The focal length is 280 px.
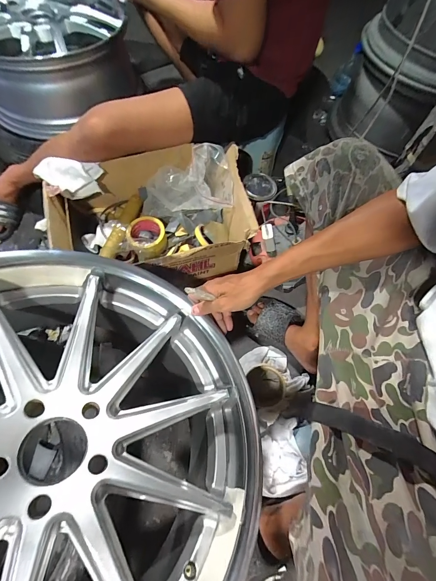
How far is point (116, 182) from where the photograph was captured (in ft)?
2.626

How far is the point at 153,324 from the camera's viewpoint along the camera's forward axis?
503 millimetres

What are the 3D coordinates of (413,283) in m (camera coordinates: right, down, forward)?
(0.291, -0.011, 0.413)

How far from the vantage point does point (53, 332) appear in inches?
26.18

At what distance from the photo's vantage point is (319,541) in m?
0.257

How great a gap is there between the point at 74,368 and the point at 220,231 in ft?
1.511

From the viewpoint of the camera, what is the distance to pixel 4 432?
0.327m

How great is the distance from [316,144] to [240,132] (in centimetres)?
46.7

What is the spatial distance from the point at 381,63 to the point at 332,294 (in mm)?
613

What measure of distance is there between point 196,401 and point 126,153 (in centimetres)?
54.7

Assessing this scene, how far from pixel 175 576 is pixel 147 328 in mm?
345

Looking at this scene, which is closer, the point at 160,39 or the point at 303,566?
the point at 303,566

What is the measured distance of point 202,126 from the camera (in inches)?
25.87

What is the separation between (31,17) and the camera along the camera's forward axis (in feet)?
2.345

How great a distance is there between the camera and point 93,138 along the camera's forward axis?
0.563 m

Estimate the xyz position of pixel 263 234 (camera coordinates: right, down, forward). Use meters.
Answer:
(0.114, -0.139, 0.694)

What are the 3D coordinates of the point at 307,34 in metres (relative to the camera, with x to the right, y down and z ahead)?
(0.192, -0.553, 0.596)

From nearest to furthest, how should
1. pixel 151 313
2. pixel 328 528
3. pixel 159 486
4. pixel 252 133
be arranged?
1. pixel 328 528
2. pixel 159 486
3. pixel 151 313
4. pixel 252 133

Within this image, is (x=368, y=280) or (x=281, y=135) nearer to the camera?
(x=368, y=280)

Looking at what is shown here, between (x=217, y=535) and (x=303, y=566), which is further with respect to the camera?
(x=217, y=535)

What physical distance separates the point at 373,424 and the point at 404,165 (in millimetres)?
512

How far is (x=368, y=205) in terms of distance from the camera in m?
0.383

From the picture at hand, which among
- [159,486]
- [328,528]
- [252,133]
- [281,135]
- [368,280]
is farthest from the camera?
[281,135]
